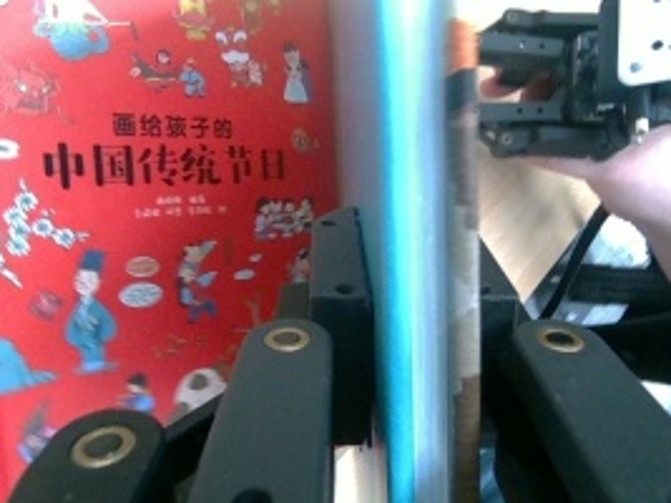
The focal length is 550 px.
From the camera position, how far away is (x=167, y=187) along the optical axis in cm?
24.0

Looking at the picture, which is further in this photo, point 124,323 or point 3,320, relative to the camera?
point 124,323

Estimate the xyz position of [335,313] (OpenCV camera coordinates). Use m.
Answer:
(0.000, 0.009, 0.082)

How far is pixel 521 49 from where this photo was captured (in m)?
0.296

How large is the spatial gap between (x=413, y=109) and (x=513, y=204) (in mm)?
360

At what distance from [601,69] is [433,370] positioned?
0.850ft

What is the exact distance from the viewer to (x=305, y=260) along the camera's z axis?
284 millimetres

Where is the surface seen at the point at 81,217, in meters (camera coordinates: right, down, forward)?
(-0.103, -0.014, 0.221)

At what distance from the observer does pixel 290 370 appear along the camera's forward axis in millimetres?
70

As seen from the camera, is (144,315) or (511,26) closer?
(144,315)

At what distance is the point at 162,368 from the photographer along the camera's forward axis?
242mm

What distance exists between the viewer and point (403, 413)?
69mm

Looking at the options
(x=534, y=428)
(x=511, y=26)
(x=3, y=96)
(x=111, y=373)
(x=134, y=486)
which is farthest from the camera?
(x=511, y=26)

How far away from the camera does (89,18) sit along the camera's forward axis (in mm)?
219

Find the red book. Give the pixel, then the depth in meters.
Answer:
(139, 197), 0.234 meters

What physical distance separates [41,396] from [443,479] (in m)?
0.198

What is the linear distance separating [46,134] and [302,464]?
0.204 metres

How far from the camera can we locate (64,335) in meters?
0.219
